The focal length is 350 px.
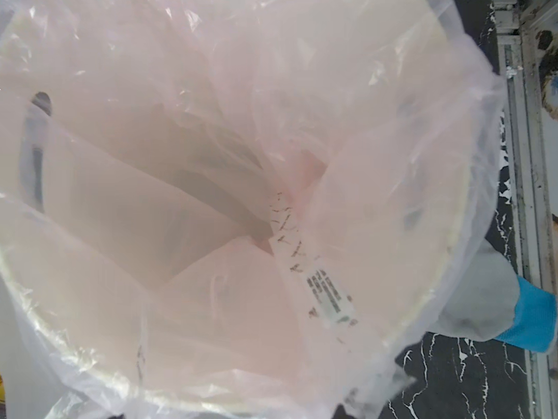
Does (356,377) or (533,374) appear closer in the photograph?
(356,377)

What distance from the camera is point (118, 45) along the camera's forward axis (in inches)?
5.97

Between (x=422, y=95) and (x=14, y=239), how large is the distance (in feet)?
0.558

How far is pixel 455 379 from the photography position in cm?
38.2

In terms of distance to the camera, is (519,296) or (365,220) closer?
(365,220)

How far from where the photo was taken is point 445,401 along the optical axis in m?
0.377

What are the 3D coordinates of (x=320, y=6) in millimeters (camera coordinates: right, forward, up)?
(17, 168, 85)

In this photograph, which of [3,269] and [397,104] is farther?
[397,104]

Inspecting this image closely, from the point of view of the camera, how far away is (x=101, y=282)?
13.0cm

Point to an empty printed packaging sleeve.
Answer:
(320,282)

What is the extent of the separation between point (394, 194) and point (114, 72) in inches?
5.34

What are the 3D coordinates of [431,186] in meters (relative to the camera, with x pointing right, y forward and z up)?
(0.058, 0.147, 0.008)

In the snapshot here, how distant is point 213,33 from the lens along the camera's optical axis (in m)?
0.176

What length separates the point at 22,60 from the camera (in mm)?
129

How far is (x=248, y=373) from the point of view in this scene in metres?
0.123

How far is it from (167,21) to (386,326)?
15.5cm

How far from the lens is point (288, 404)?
0.386 ft

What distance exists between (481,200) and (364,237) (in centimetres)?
4.4
